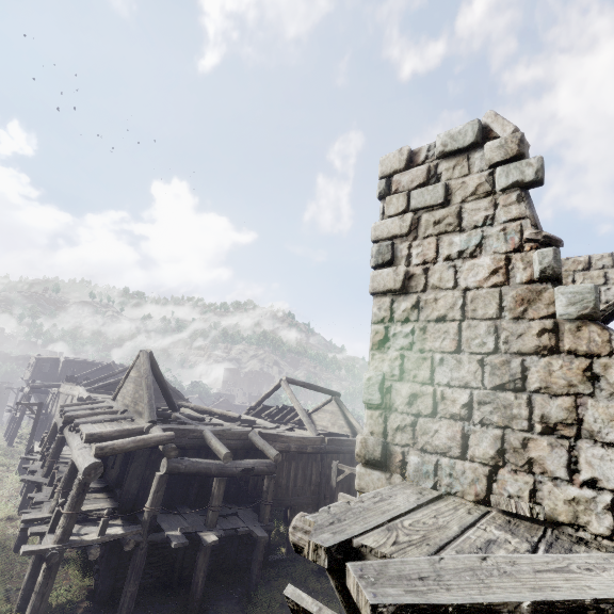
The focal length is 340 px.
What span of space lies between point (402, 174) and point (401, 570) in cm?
514

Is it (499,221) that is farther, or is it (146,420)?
(146,420)

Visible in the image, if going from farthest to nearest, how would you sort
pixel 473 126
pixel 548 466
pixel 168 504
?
pixel 168 504, pixel 473 126, pixel 548 466

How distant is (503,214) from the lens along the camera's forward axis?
14.4 ft

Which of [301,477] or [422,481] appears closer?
[422,481]

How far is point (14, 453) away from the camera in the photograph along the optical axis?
26.9 m

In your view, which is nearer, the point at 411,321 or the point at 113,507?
the point at 411,321

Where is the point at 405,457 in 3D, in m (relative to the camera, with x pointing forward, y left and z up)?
(4.36, -1.26, -1.93)

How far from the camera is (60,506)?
1057 cm

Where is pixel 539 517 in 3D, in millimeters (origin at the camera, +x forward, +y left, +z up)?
(3367, -2290, -2074)

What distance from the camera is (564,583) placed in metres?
1.97

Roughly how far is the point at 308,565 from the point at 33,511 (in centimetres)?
1153

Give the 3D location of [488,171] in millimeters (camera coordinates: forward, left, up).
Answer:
(4666, -2434, 1818)

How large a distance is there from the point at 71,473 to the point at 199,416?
26.3ft

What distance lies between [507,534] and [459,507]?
0.66 metres

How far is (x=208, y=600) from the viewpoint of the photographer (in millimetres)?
12298

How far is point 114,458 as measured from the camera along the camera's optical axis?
15344mm

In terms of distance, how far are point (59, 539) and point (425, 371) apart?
1161 centimetres

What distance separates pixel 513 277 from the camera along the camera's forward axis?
4.13 m

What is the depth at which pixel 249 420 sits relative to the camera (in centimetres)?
2327

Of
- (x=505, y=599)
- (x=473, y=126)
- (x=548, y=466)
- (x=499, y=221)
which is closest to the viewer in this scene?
(x=505, y=599)

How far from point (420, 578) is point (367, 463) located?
8.87 feet

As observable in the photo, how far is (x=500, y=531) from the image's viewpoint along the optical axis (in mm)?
3059
